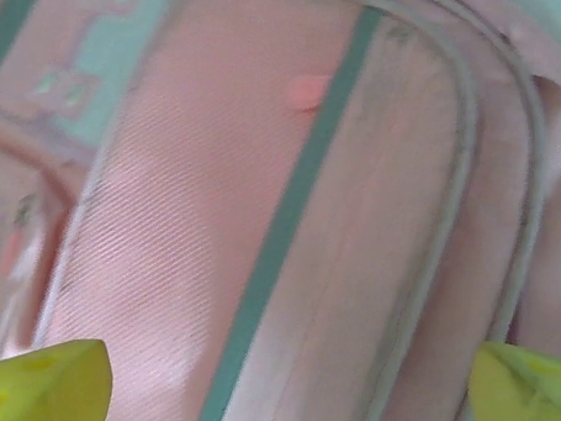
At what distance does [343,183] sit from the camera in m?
0.166

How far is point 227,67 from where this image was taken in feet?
0.638

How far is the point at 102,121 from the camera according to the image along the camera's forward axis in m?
0.235

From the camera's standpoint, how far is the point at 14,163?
0.856 feet

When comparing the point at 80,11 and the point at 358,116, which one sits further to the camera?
the point at 80,11

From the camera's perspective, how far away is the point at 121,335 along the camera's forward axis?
0.200m

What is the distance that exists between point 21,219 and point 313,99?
0.169 metres

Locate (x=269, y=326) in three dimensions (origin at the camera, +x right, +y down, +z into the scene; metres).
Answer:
(-0.004, 0.040, 0.171)

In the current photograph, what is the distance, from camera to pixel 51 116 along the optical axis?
256mm

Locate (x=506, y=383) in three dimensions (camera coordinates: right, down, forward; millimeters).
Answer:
(37, 28, 80)

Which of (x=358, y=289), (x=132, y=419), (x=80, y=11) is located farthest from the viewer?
(x=80, y=11)

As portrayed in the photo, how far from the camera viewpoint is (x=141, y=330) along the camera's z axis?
19.6cm

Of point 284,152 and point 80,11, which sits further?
point 80,11

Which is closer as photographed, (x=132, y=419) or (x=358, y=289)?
(x=358, y=289)

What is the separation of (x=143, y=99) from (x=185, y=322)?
3.85 inches

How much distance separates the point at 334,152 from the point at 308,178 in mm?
13

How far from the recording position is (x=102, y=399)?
0.305ft

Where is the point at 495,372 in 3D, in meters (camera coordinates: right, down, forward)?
(0.037, 0.028, 0.084)

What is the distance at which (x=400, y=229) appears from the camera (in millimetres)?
156

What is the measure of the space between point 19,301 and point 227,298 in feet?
0.388

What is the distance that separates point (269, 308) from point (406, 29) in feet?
0.353

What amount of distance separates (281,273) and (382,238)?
38mm

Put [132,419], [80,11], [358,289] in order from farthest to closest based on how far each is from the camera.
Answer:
[80,11]
[132,419]
[358,289]
